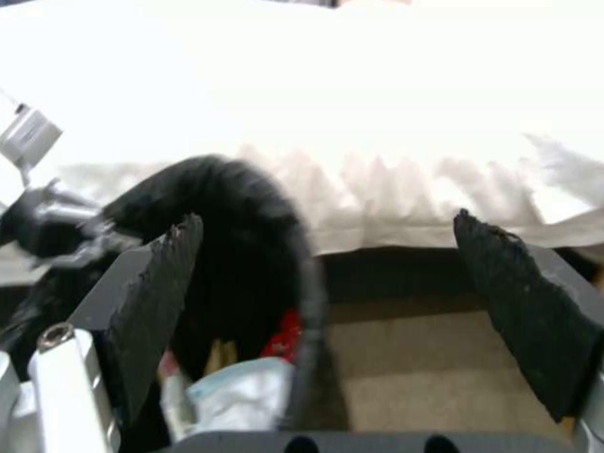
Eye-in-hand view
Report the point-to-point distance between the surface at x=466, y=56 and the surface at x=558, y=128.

~29.5cm

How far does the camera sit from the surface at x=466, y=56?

~77.9cm

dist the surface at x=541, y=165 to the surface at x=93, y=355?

~71.2cm

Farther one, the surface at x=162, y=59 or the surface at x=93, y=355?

The surface at x=162, y=59

